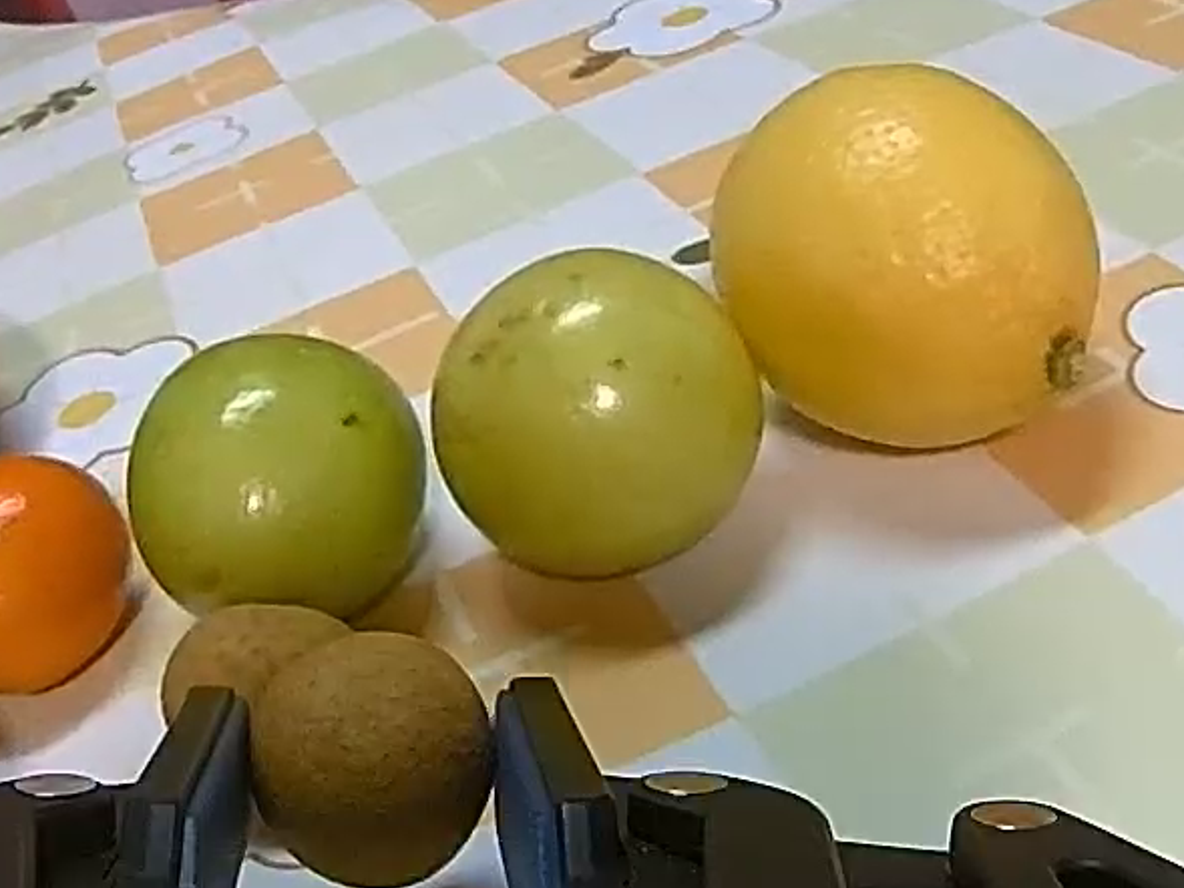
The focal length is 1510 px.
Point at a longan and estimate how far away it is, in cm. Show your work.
Position in the image: (374, 754)
Edge pixels: (371, 631), (371, 886)
Size in the image = 886 - 631 = 255 px
Physical size ≈ 2.5 cm
Depth = focal length * physical size / size in the image = 1510 * 2.5 / 255 = 14.8 cm
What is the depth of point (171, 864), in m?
0.10
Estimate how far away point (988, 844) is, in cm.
8.7
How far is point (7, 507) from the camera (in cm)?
23.7
